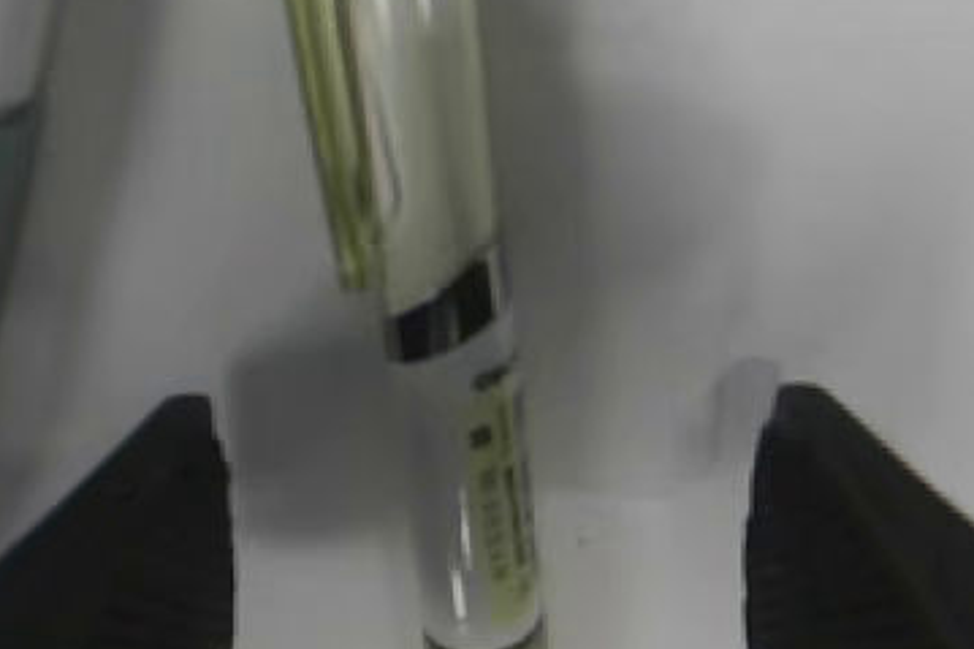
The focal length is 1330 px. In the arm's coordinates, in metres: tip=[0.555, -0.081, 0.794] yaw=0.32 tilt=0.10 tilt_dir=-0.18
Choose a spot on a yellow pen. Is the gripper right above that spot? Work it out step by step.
Yellow pen: pixel (438, 367)
Spot straight below the gripper: (483, 429)
Error right in the image ≈ -0.005 m
Error up in the image ≈ 0.012 m
Image right, in the arm's axes = (cos(yaw), sin(yaw)) = (cos(0.32), sin(0.32)) = (0.949, 0.315)
Image up, in the arm's axes = (-sin(yaw), cos(yaw)) = (-0.315, 0.949)
Move = error right × image right + error up × image up = -0.005 × (0.949, 0.315) + 0.012 × (-0.315, 0.949) = (-0.009, 0.010) m
Target = tip + move = (0.555, -0.081) + (-0.009, 0.010) = (0.546, -0.071) m
Distance to move = √((-0.009)² + 0.010²) = 0.013 m
Lined up (within 0.02 m)? 0.013 < 0.02, so yes
